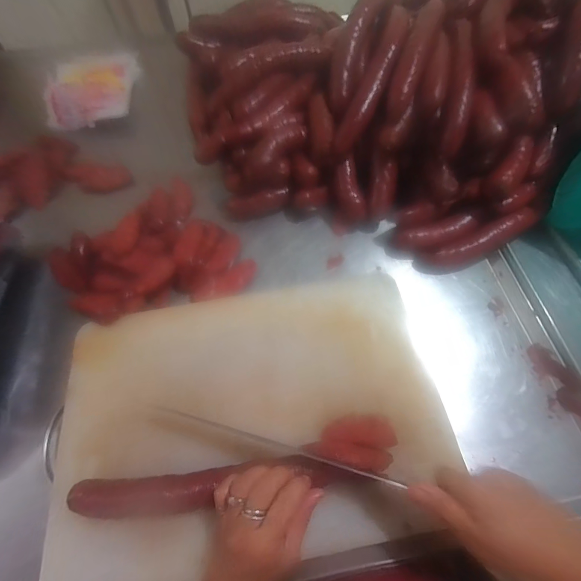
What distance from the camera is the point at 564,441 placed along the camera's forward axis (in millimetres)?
372

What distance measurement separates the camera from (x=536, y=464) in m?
0.365

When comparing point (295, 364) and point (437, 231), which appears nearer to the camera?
point (295, 364)

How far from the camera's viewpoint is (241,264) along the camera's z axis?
0.472 meters

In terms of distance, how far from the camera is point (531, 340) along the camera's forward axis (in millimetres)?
421

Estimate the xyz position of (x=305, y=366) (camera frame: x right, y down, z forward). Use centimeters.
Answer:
(1.9, 9.7, 39.0)

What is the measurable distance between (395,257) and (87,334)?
45.3cm

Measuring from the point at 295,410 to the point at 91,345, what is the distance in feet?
0.918

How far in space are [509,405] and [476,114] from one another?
1.253 ft

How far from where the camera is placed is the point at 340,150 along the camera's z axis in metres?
0.461

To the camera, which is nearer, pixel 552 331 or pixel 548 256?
pixel 552 331

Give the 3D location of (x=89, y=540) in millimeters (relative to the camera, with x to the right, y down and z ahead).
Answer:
(-197, 244, 301)

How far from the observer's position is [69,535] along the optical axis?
302 mm

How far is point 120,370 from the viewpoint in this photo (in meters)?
0.387

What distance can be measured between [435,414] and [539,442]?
0.143 metres

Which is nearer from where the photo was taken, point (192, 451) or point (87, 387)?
point (192, 451)

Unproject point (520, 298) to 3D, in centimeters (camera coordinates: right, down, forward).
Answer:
(32.8, 1.1, 43.9)

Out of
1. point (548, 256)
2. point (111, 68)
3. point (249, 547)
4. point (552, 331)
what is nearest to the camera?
point (249, 547)

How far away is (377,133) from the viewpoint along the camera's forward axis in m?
0.448

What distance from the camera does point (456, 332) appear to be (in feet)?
1.457

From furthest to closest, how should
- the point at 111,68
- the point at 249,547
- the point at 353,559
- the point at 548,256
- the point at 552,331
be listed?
the point at 111,68 → the point at 548,256 → the point at 552,331 → the point at 353,559 → the point at 249,547

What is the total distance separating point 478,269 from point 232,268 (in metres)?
0.378

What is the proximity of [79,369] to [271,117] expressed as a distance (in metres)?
0.469
